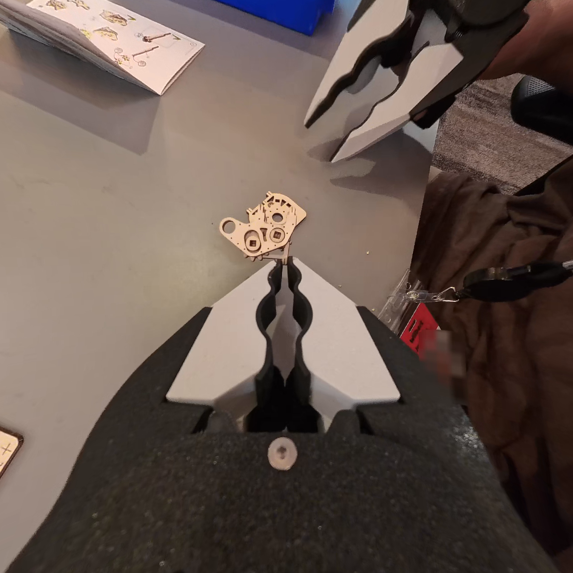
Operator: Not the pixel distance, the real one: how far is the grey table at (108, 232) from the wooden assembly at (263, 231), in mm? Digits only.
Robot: 122
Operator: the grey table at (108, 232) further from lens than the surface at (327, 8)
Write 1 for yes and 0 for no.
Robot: 0
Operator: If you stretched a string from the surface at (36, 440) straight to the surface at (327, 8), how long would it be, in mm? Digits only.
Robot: 455
